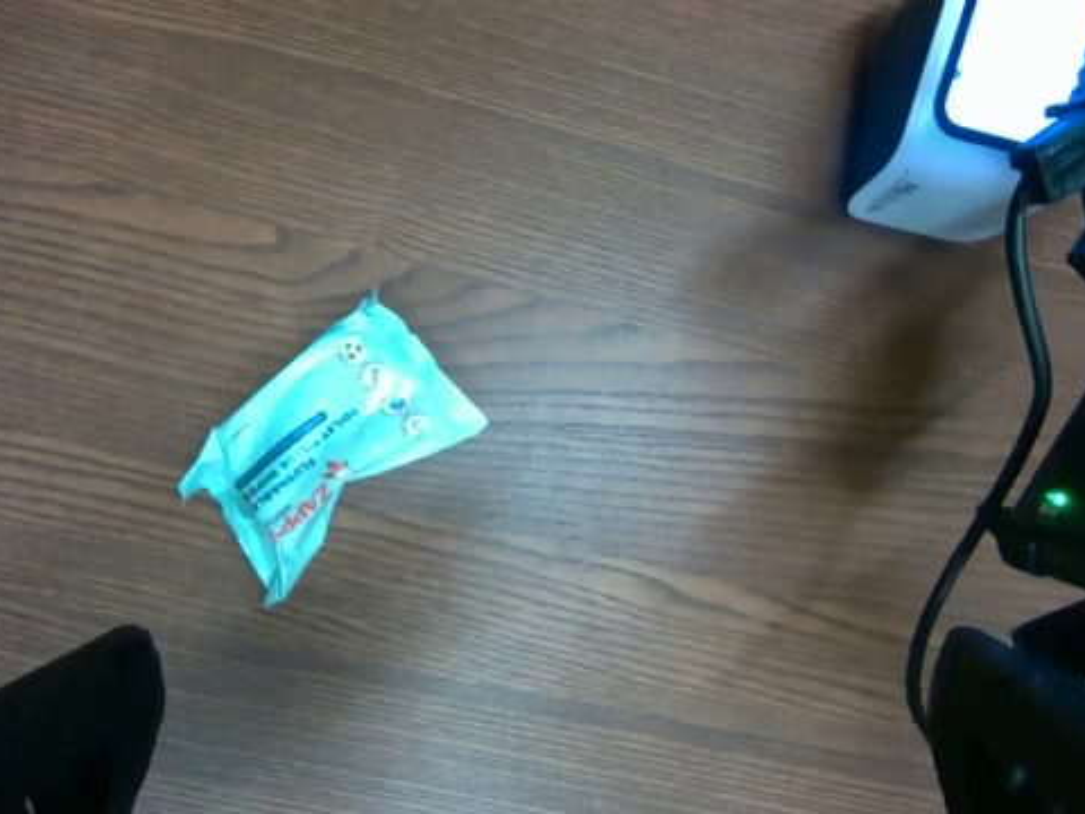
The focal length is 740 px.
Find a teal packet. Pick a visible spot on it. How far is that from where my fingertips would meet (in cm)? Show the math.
Where the fingertips would meet: at (524, 668), depth ≈ 9.5 cm
Teal packet: at (360, 408), depth ≈ 32.8 cm
Ahead = object depth - fingertip depth = 32.8 - 9.5 = 23.3 cm
Right of the fingertips ≈ -7.5 cm
Down from the fingertips ≈ -3.4 cm
Total distance = sqrt(ahead^2 + right^2 + down^2) = sqrt(23.3^2 + (-7.5)^2 + (-3.4)^2) = 24.7 cm
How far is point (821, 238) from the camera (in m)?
0.40
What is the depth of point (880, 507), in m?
0.40
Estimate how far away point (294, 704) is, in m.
0.34
